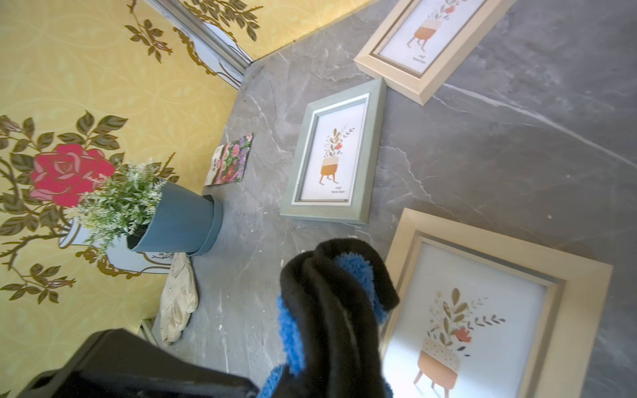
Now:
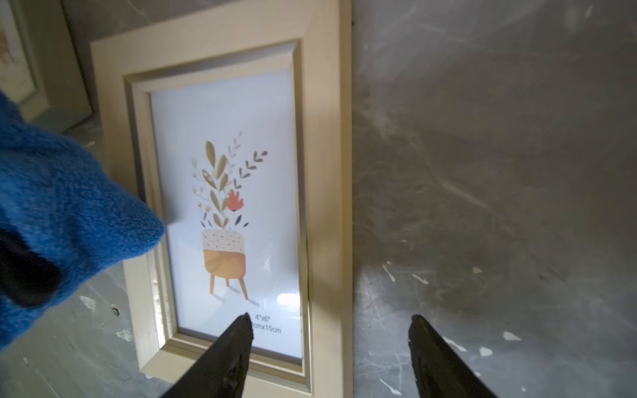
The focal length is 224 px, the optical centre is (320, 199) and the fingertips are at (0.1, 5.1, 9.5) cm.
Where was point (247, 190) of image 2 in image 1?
[477, 333]
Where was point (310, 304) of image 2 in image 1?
out of view
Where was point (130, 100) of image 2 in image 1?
[414, 241]
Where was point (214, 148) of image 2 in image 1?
[460, 294]
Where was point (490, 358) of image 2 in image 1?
out of view
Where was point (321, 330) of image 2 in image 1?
out of view
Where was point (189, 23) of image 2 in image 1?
[481, 232]
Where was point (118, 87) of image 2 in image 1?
[411, 232]
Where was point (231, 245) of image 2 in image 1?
[447, 361]
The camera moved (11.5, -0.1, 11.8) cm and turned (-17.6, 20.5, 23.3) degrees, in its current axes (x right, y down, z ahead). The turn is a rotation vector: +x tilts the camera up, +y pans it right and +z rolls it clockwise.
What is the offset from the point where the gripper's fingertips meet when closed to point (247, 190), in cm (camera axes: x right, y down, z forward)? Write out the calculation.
Same point in image 1: (477, 333)
Lens distortion: small
Corrected for the turn = (477, 333) rotated by (17.6, -20.5, -23.3) degrees = (389, 199)
Disparity in x = 389 - 247 = 142 px
Pixels from centre = 389 - 320 = 69 px
Depth = (focal length × move right - pixels from centre × move ahead) / disparity = (224 × 11.5 - 69 × 11.8) / 142 = (2576 - 814.2) / 142 = 1761.8 / 142 = 12.4 cm
Right of the camera = (x - centre x) × depth / focal length = (247 - 320) × 12.4 / 224 = -4.0 cm
Down from the camera = (y - centre y) × depth / focal length = (190 - 199) × 12.4 / 224 = -0.5 cm
Offset = (right, down, depth) - fingertips = (-4.0, -0.5, 12.4) - (0.1, 5.1, 9.5) = (-4.1, -5.6, 2.9) cm
Between the fingers? no
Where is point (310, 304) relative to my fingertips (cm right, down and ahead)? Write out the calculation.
Same point in image 1: out of view, so can't triangulate
Depth ≈ 12.0 cm
Right of the camera ≈ -0.6 cm
Down from the camera ≈ 5.3 cm
Offset = (right, down, depth) - fingertips = (-0.6, 5.3, 12.0) - (0.1, 5.1, 9.5) = (-0.7, 0.2, 2.5) cm
Between the fingers? no
